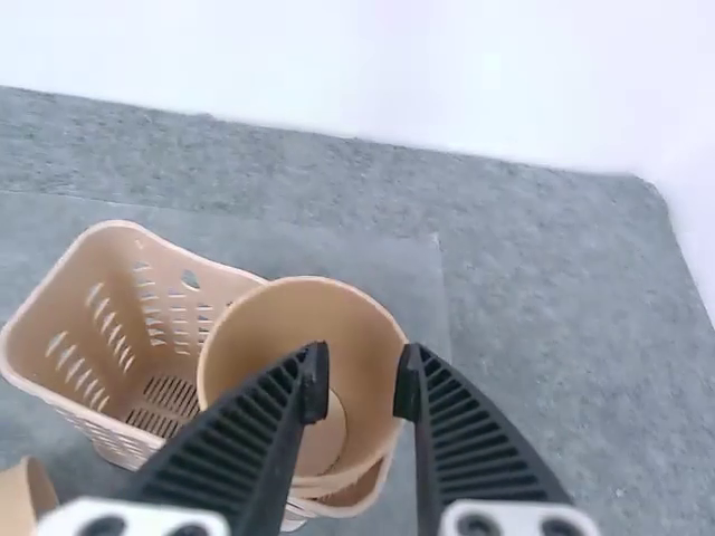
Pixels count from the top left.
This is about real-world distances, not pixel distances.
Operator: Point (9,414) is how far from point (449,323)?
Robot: 309 mm
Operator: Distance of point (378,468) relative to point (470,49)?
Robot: 360 mm
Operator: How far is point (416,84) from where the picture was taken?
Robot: 451 mm
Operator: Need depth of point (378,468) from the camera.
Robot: 187 mm
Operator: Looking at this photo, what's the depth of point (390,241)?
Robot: 442 mm
